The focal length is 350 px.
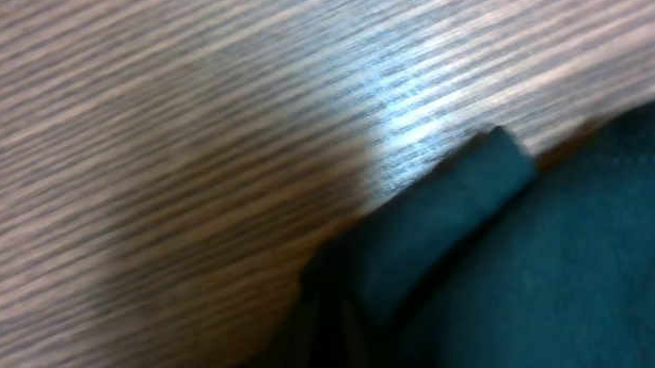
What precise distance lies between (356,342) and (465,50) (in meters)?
0.077

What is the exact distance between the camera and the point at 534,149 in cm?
9.4

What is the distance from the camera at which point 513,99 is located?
0.092 m

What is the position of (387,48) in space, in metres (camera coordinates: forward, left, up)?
(0.091, -0.016, 0.036)

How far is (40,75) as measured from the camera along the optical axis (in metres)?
0.092

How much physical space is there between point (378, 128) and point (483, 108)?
0.029 meters

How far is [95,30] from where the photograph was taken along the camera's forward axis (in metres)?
0.091

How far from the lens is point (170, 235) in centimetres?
9.5

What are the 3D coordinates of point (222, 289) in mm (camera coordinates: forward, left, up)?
(97, 29, -29)

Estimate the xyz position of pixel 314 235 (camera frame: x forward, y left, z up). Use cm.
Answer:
(9.5, 0.4, -1.4)

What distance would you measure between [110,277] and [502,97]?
0.389ft

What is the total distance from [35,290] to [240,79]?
3.23 inches

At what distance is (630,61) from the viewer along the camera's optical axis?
0.092 meters

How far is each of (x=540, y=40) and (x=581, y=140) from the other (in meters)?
0.030

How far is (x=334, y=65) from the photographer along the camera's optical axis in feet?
0.300

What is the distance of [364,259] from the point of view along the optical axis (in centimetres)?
9.1

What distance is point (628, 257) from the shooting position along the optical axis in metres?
0.088

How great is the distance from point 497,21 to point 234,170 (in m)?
0.080
